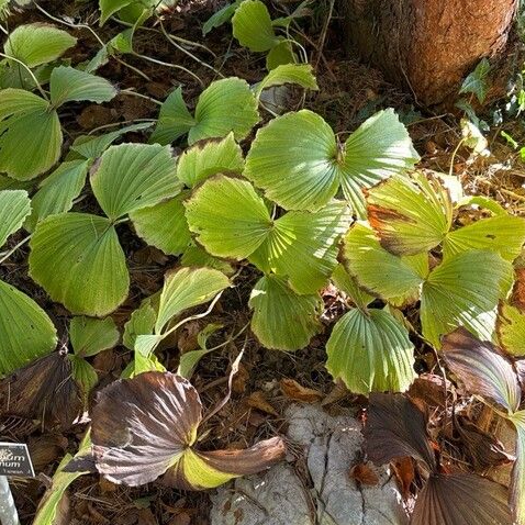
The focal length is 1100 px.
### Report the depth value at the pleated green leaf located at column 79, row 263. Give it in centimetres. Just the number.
135.0

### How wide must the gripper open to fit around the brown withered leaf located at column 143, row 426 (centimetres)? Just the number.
13.0

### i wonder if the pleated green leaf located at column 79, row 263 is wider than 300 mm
no

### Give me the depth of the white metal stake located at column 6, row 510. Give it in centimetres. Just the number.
117.3

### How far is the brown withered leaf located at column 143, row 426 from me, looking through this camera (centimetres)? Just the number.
113.6

